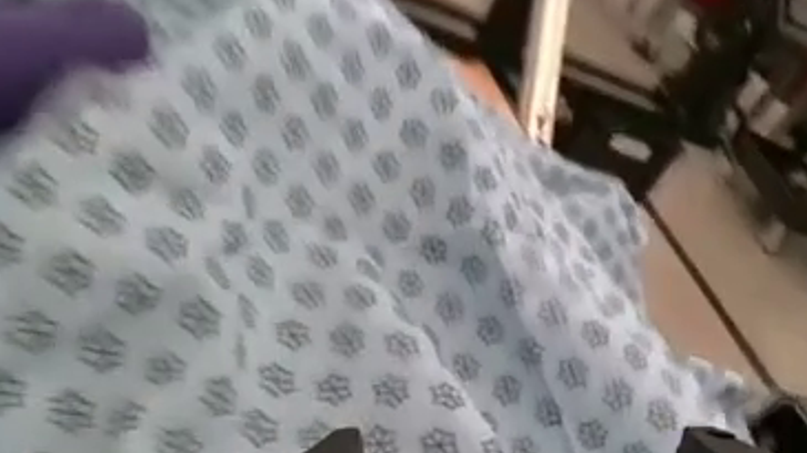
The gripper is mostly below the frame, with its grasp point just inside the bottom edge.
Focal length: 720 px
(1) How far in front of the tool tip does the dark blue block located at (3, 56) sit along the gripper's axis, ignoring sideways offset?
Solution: 190 millimetres
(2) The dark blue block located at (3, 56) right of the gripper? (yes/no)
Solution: no
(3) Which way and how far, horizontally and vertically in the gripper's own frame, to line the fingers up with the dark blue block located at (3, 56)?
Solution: 179 millimetres left, 59 millimetres up
